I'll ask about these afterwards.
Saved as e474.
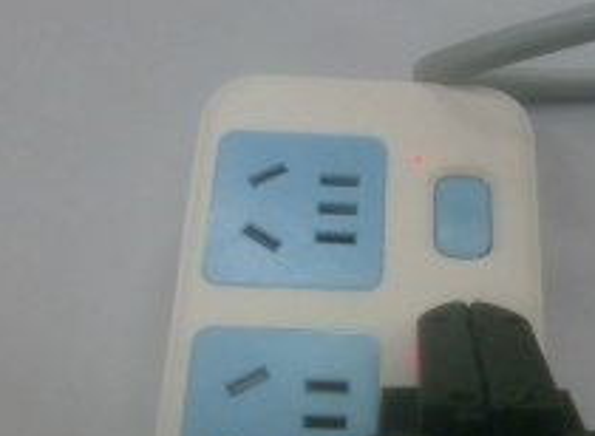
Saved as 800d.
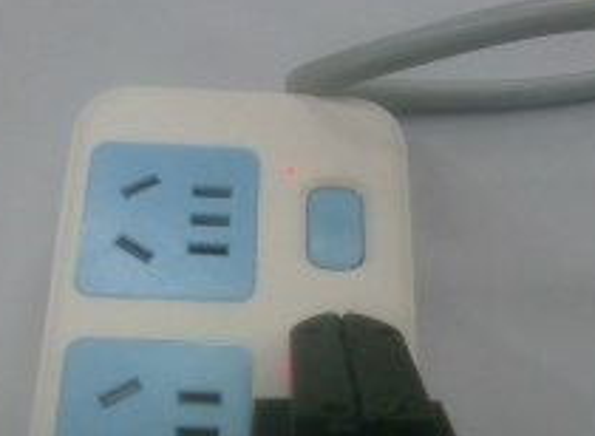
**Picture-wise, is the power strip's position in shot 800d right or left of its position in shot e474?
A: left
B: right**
A

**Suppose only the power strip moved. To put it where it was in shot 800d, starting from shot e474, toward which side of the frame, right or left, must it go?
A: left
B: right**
A

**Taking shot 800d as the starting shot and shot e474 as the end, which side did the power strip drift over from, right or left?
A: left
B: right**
A

